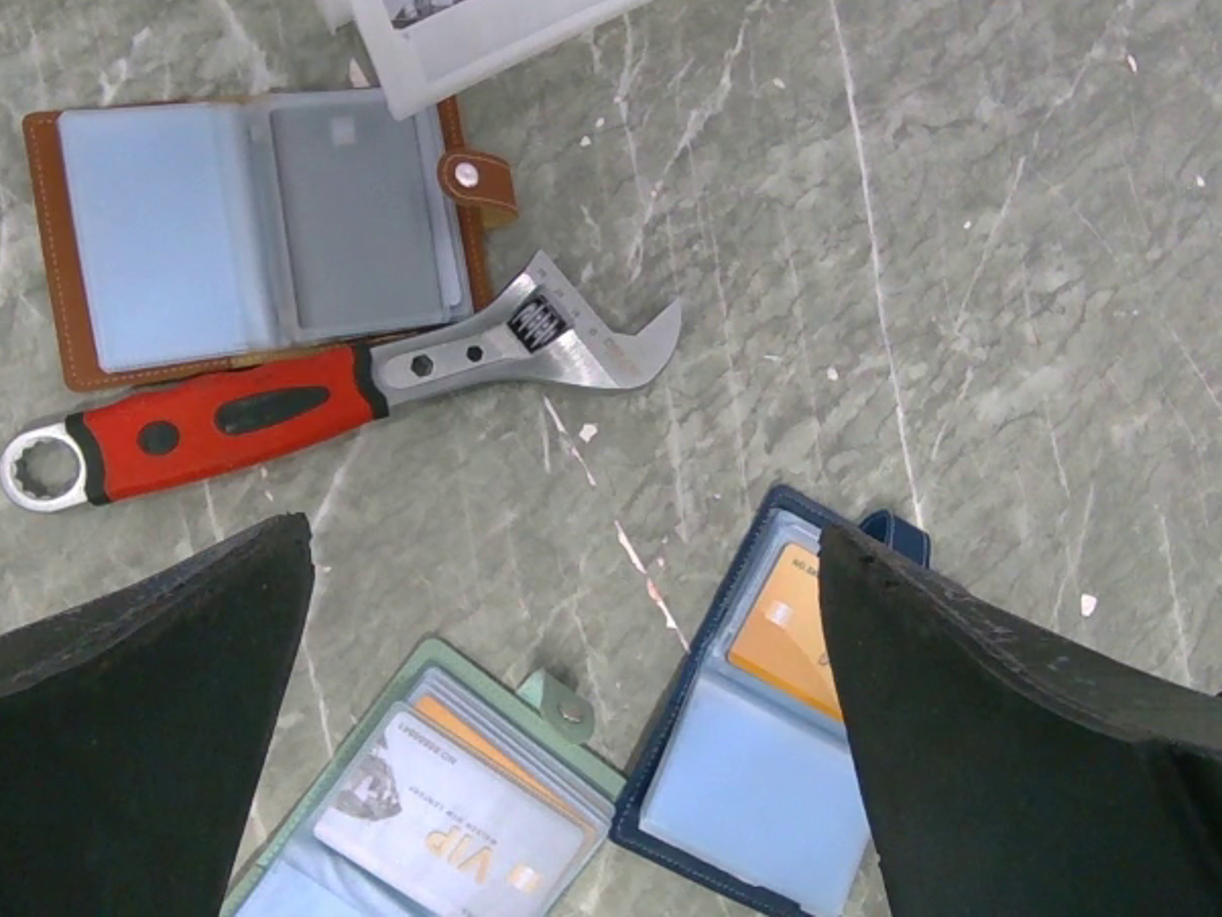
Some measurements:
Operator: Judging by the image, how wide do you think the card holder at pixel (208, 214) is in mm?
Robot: 98mm
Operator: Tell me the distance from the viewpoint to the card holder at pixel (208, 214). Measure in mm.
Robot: 325mm
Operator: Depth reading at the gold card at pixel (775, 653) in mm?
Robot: 352mm
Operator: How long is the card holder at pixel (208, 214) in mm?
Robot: 172mm
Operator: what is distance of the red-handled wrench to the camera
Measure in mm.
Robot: 314mm
